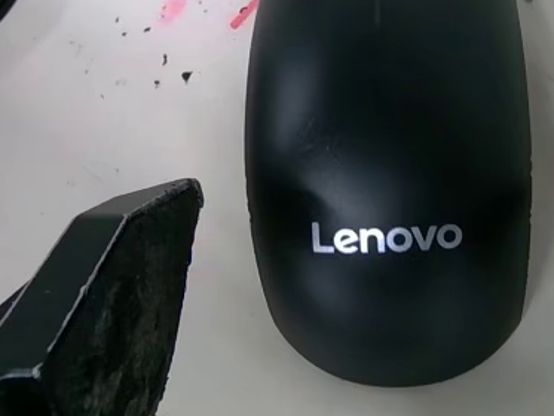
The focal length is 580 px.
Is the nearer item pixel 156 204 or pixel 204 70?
pixel 156 204

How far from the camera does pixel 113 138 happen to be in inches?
5.78

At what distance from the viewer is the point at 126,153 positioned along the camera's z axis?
14.5 centimetres

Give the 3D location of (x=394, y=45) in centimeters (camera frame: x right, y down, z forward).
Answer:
(2.3, -3.2, 11.0)

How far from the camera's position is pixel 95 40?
0.156 meters

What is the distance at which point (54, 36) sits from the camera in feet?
0.526

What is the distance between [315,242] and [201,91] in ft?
0.191

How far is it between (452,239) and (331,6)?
0.178 ft

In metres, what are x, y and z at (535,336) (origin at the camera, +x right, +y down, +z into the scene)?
(0.051, 0.026, 0.112)

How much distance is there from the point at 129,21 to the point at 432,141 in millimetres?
94

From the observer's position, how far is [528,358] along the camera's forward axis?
0.365 feet

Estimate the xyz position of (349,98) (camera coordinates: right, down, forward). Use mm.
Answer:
(14, -21, 109)

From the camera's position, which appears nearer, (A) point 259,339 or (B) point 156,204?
(B) point 156,204

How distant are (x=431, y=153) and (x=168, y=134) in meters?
0.069

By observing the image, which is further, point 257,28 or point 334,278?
point 257,28

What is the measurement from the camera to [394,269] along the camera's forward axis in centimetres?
10.2

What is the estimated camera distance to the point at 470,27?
10.9 cm

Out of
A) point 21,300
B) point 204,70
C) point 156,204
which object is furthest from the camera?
point 204,70

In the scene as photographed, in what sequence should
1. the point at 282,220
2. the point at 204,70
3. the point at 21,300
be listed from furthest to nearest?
the point at 204,70
the point at 282,220
the point at 21,300

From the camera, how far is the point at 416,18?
112mm

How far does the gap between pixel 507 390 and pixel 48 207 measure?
112 mm

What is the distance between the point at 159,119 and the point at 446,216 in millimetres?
78

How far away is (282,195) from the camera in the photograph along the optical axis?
110 mm
